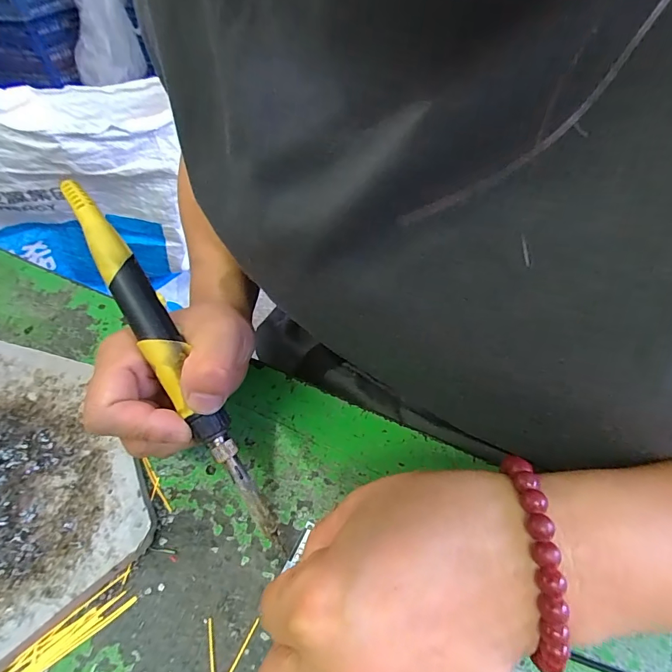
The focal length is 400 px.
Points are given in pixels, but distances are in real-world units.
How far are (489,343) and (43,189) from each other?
72.4 centimetres

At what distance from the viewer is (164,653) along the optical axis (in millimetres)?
182

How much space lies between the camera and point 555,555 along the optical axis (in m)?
0.122

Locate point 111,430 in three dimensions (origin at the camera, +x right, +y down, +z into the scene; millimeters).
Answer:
(-100, 42, 180)

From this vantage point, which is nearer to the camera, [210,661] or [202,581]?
[210,661]

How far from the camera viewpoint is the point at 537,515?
0.129 m

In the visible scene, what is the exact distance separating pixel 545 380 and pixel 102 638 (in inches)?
8.85

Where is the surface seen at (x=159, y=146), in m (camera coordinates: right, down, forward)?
(-0.272, -0.291, 0.622)

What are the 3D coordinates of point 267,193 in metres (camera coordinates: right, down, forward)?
(-0.030, -0.063, 0.179)

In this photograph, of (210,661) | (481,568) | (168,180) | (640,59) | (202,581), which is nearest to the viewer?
(640,59)

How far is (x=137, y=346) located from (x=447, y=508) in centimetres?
15.6

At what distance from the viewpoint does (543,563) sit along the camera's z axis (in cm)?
12.3

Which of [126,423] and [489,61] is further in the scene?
[126,423]

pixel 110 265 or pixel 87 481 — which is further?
pixel 87 481

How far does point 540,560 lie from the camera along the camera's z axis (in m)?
0.124

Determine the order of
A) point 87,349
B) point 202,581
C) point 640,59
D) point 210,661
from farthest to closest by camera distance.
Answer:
point 87,349, point 202,581, point 210,661, point 640,59

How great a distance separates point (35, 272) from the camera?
0.359 metres

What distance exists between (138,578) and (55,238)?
29.53 inches

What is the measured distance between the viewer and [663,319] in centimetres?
11.8

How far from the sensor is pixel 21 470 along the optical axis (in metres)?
0.228

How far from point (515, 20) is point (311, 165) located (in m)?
0.082

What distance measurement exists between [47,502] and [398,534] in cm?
19.4
